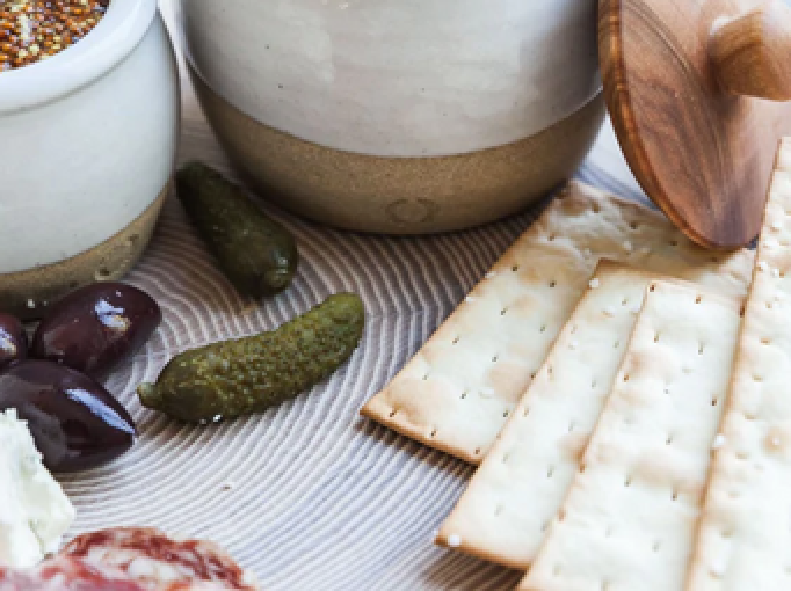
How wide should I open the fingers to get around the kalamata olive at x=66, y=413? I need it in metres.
0.019 metres

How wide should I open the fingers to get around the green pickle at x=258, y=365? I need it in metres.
0.016 metres

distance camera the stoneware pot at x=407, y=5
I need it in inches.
18.0 inches

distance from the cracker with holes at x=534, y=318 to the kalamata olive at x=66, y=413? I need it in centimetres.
10.6 centimetres

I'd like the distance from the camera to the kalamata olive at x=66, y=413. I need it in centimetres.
43.8 centimetres

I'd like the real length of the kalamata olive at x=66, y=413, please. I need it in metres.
0.030 metres

